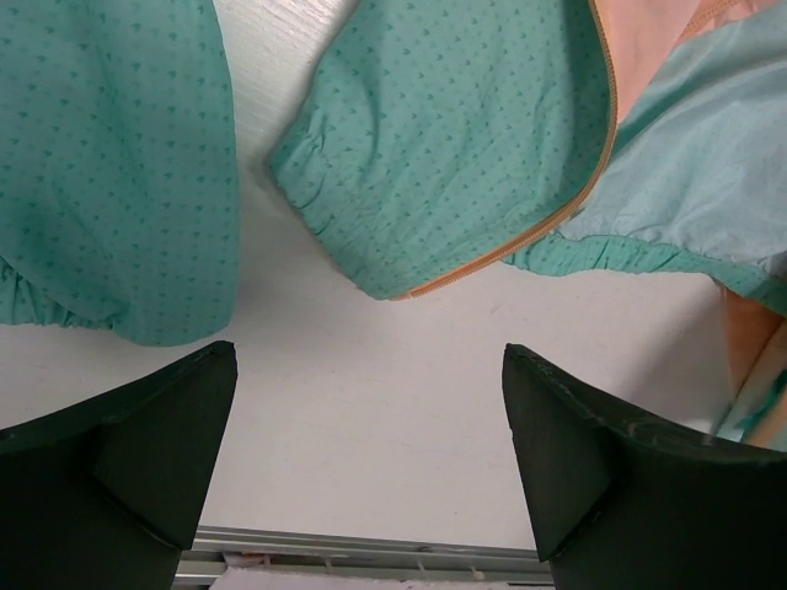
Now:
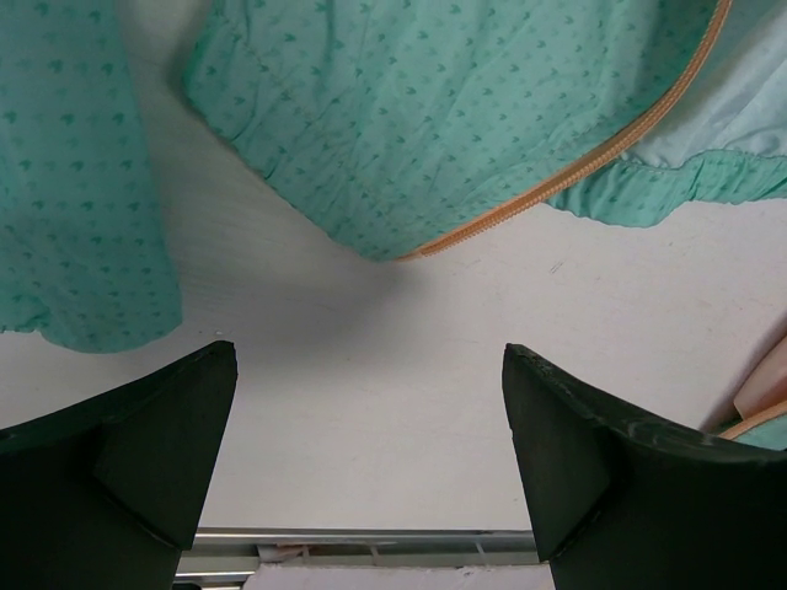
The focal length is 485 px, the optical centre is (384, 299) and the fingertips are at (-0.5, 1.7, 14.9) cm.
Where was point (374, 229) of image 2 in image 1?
[382, 274]
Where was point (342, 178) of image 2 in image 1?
[365, 237]
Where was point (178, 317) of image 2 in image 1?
[228, 321]
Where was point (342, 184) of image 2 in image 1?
[364, 242]
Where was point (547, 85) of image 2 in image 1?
[503, 184]
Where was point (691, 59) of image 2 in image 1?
[593, 173]
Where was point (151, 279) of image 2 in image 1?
[220, 289]
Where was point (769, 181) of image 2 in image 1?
[657, 260]
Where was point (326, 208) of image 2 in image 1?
[351, 257]
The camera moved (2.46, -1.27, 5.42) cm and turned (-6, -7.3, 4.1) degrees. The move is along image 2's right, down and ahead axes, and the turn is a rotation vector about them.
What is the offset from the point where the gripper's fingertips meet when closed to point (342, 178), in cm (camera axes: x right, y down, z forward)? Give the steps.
In image 1: (365, 237)
Lens distortion: small
Without the rotation = (365, 237) rotated by (6, 7.3, -4.1) degrees = (421, 184)
Disparity in x = 421 - 342 = 79 px
Pixels from centre = 421 - 384 = 37 px
Depth = (focal length * move right - pixels from centre * move ahead) / disparity = (485 * 2.46 - 37 * 5.42) / 79 = (1193.1 - 200.54) / 79 = 992.56 / 79 = 12.6 cm
Right of the camera = (x - centre x) * depth / focal length = (342 - 384) * 12.6 / 485 = -1.1 cm
Down from the camera = (y - centre y) * depth / focal length = (178 - 299) * 12.6 / 485 = -3.1 cm
Offset = (right, down, depth) - fingertips = (-1.1, -3.1, 12.6) - (-0.5, 1.7, 14.9) = (-0.6, -4.8, -2.3) cm
Between the fingers? no
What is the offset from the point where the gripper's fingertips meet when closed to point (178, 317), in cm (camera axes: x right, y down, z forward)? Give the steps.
In image 1: (228, 321)
Lens distortion: small
Without the rotation = (228, 321) rotated by (6, 7.3, -4.1) degrees = (294, 279)
Disparity in x = 294 - 178 = 116 px
Pixels from centre = 294 - 384 = -90 px
Depth = (focal length * move right - pixels from centre * move ahead) / disparity = (485 * 2.46 - (-90) * 5.42) / 116 = (1193.1 - (-487.8)) / 116 = 1680.9 / 116 = 14.5 cm
Right of the camera = (x - centre x) * depth / focal length = (178 - 384) * 14.5 / 485 = -6.2 cm
Down from the camera = (y - centre y) * depth / focal length = (317 - 299) * 14.5 / 485 = 0.5 cm
Offset = (right, down, depth) - fingertips = (-6.2, 0.5, 14.5) - (-0.5, 1.7, 14.9) = (-5.7, -1.2, -0.4) cm
Between the fingers? no
